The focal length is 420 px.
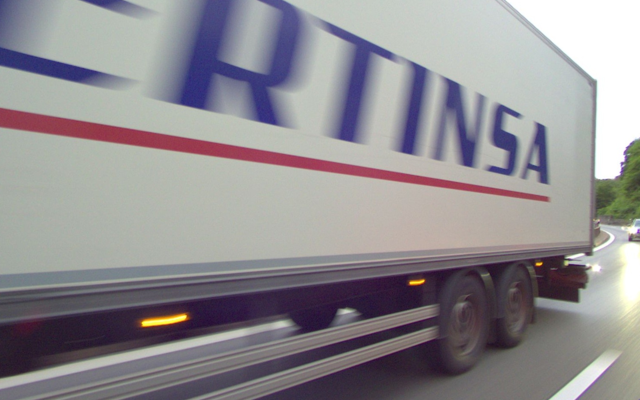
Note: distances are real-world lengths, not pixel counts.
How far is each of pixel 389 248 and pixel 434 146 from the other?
3.68ft

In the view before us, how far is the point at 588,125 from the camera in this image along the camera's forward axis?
7.30 metres

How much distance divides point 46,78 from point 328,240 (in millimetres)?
1831

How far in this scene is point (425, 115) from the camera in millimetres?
3701

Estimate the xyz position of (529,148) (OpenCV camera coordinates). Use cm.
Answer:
(251, -59, 540)

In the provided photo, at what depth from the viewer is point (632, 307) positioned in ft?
25.5

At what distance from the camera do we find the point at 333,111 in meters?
2.89

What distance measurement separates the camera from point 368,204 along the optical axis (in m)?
3.15

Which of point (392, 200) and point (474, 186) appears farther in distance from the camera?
point (474, 186)

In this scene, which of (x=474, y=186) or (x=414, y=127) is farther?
(x=474, y=186)

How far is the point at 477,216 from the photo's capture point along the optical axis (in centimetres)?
440

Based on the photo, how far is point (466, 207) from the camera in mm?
4234

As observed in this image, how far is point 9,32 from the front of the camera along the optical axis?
1.52 meters

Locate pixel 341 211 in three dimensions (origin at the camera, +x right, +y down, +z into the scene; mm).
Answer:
(149, 79, 2961)

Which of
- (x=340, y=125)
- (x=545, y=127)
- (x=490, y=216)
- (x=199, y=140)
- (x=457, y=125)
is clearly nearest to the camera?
(x=199, y=140)

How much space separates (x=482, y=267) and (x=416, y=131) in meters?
2.00

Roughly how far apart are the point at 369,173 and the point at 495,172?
2119 millimetres

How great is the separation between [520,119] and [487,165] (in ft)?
3.46

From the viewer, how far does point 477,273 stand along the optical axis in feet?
16.3

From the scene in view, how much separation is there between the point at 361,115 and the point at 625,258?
19.0 meters

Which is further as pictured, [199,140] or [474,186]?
[474,186]

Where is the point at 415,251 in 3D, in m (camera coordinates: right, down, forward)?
(0.75, 0.39, 3.42)

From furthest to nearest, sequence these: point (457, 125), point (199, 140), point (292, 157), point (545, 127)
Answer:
point (545, 127), point (457, 125), point (292, 157), point (199, 140)
